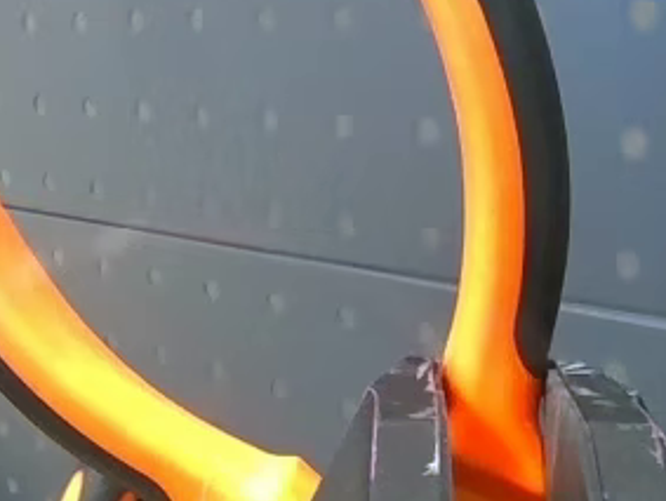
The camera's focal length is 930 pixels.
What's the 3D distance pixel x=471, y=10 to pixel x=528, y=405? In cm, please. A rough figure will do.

5cm or so.

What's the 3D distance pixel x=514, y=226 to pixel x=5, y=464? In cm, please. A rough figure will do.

32cm or so.

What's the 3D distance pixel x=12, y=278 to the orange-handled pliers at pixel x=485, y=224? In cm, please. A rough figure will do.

6cm or so.

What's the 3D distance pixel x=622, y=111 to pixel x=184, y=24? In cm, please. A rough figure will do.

13cm or so.

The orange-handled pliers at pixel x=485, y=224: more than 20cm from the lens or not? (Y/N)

N

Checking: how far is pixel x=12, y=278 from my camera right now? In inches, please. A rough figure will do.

I'd say 5in.

